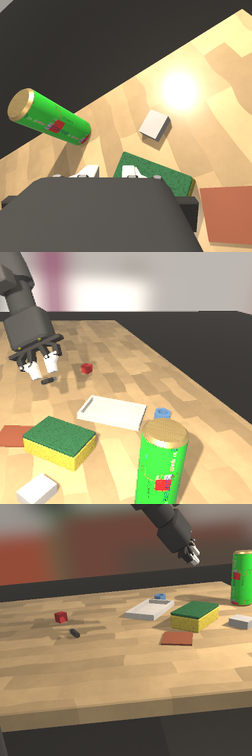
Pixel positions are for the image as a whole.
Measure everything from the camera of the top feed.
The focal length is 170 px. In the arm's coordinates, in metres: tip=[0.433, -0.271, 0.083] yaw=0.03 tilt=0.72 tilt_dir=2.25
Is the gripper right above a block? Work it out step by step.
Block: pixel (154, 125)
Spot straight below the gripper: (155, 184)
Error right in the image: about -0.003 m
Error up in the image: about 0.089 m
Image right, in the arm's axes = (cos(yaw), sin(yaw)) = (cos(0.03), sin(0.03)) = (1.000, 0.030)
Image up, in the arm's axes = (-sin(yaw), cos(yaw)) = (-0.030, 1.000)
Move = error right * image right + error up * image up = -0.003 * (1.000, 0.030) + 0.089 * (-0.030, 1.000) = (-0.006, 0.089) m
New position = tip + move = (0.433, -0.271) + (-0.006, 0.089) = (0.427, -0.182) m
Distance to move = sqrt((-0.006)^2 + 0.089^2) = 0.089 m
Lined up (within 0.02 m)? 0.089 >= 0.02, so no
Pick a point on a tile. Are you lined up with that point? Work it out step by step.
Tile: pixel (233, 215)
Spot straight below the gripper: (155, 184)
Error right in the image: about 0.079 m
Error up in the image: about -0.034 m
Image right, in the arm's axes = (cos(yaw), sin(yaw)) = (cos(0.03), sin(0.03)) = (1.000, 0.030)
Image up, in the arm's axes = (-sin(yaw), cos(yaw)) = (-0.030, 1.000)
Move = error right * image right + error up * image up = 0.079 * (1.000, 0.030) + (-0.034) * (-0.030, 1.000) = (0.080, -0.032) m
New position = tip + move = (0.433, -0.271) + (0.080, -0.032) = (0.513, -0.303) m
Distance to move = sqrt(0.080^2 + (-0.032)^2) = 0.086 m
Lined up (within 0.02 m)? 0.086 >= 0.02, so no
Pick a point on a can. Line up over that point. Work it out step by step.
Can: pixel (47, 117)
Spot straight below the gripper: (155, 184)
Error right in the image: about -0.142 m
Error up in the image: about 0.095 m
Image right, in the arm's axes = (cos(yaw), sin(yaw)) = (cos(0.03), sin(0.03)) = (1.000, 0.030)
Image up, in the arm's axes = (-sin(yaw), cos(yaw)) = (-0.030, 1.000)
Move = error right * image right + error up * image up = -0.142 * (1.000, 0.030) + 0.095 * (-0.030, 1.000) = (-0.145, 0.091) m
New position = tip + move = (0.433, -0.271) + (-0.145, 0.091) = (0.288, -0.180) m
Distance to move = sqrt((-0.145)^2 + 0.091^2) = 0.171 m
Lined up already (within 0.02 m)? 0.171 >= 0.02, so no
